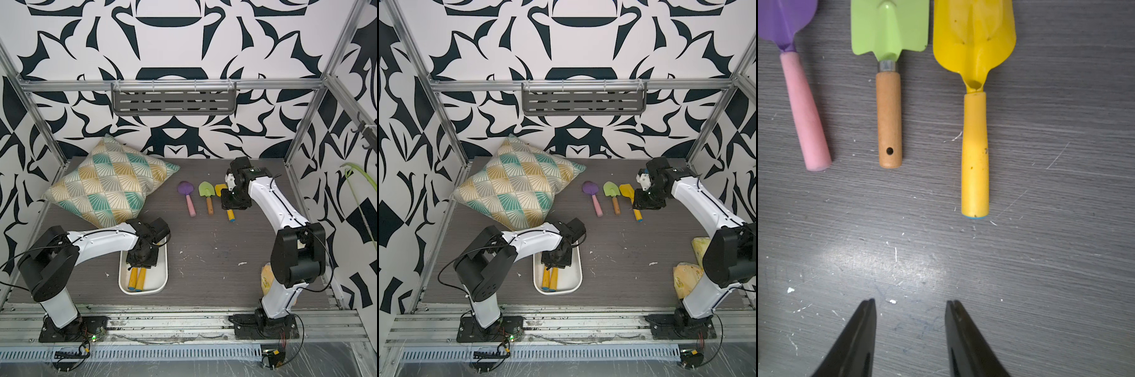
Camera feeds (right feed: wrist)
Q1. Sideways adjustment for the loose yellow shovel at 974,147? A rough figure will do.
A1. 5 centimetres to the right

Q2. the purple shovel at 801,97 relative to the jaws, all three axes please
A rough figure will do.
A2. 11 centimetres to the left, 7 centimetres up and 15 centimetres forward

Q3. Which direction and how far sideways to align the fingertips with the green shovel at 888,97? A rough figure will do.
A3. 3 centimetres to the left

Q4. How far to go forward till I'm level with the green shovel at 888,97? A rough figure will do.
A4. around 14 centimetres

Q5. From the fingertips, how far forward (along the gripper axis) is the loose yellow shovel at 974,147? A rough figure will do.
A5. around 11 centimetres

